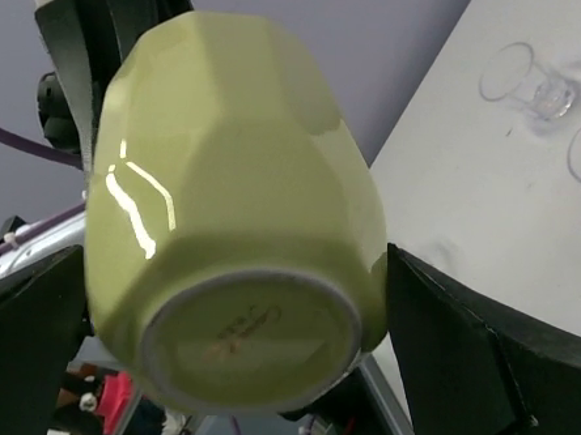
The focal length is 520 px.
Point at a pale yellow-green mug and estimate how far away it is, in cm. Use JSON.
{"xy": [236, 229], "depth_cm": 9.8}
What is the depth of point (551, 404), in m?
0.06
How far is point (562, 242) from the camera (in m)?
0.47
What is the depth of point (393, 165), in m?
0.76
